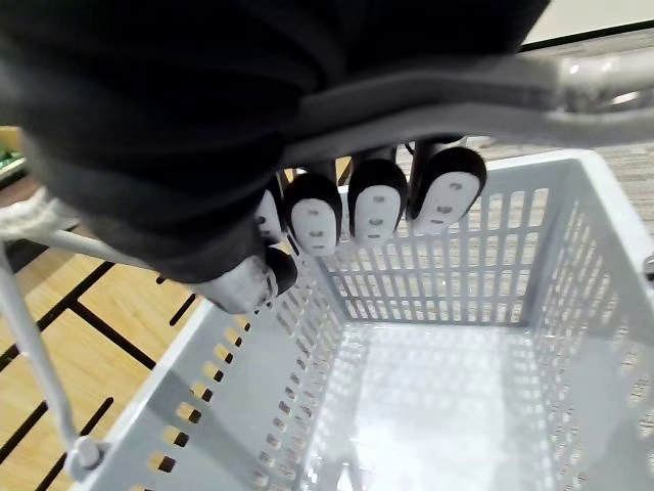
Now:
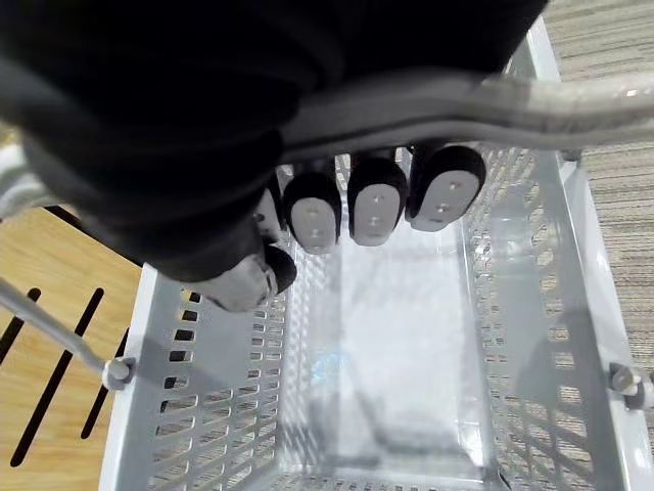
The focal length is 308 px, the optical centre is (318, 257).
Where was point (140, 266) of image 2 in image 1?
hidden
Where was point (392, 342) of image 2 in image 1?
out of view
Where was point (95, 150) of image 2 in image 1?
on the gripper
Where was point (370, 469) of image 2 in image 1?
out of view
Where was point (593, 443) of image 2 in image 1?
out of view
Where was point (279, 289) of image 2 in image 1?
on the gripper
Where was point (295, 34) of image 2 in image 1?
on the gripper
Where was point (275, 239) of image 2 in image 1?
on the gripper
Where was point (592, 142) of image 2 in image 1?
moved
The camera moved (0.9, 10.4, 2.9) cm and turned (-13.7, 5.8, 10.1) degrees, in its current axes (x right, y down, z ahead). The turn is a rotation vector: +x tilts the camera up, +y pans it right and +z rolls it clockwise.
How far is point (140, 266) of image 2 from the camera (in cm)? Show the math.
Same point in image 1: hidden, so can't triangulate
Depth ≈ 49.2 cm
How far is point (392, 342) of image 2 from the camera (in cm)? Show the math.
Same point in image 1: out of view, so can't triangulate
Depth ≈ 31.6 cm
